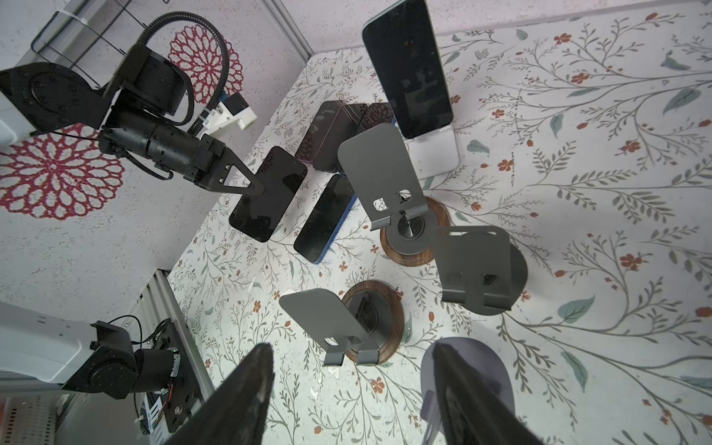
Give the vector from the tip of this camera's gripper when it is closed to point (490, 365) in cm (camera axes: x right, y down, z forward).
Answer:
(13.1, 8.3, 14.2)

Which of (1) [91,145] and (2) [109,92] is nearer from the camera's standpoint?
(2) [109,92]

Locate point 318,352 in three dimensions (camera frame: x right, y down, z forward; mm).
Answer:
(-47, 172, 333)

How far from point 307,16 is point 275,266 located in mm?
625

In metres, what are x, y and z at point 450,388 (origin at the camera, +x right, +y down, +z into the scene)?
(0.031, 0.052, 0.079)

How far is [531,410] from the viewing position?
8.30 inches

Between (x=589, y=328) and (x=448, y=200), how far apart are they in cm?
17.5

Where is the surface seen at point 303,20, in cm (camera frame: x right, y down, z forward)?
(-13.7, -50.2, 68.6)

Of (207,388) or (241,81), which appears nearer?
(207,388)

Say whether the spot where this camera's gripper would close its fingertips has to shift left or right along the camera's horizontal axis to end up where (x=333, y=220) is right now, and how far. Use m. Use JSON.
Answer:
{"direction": "left", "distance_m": 0.032}

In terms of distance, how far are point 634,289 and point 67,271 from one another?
94.9 centimetres

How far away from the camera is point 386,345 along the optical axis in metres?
0.284

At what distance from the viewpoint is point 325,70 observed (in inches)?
25.60

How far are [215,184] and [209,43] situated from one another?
460 millimetres

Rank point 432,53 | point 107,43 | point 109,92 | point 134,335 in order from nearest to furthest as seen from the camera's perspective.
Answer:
point 432,53 < point 109,92 < point 107,43 < point 134,335

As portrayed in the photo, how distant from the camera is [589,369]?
20.3 cm

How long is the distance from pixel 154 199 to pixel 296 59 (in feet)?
1.824

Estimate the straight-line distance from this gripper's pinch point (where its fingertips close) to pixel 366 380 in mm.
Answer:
234

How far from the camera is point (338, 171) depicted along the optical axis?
1.494 feet

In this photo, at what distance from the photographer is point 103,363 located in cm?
35.0

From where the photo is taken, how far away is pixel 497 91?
35.6cm

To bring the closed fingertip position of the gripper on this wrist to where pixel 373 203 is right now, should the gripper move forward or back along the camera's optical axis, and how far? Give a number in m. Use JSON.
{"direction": "forward", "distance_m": 0.190}

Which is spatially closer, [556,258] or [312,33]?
[556,258]

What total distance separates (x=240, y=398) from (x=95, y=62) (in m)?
0.707

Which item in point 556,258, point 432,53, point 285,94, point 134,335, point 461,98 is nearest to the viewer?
point 556,258

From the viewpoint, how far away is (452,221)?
31.3 cm

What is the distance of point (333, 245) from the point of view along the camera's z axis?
0.395 metres
